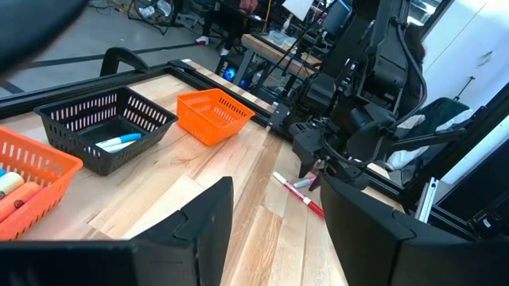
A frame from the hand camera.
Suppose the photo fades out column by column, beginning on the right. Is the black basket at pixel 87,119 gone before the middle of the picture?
No
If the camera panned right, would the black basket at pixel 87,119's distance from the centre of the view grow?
Yes
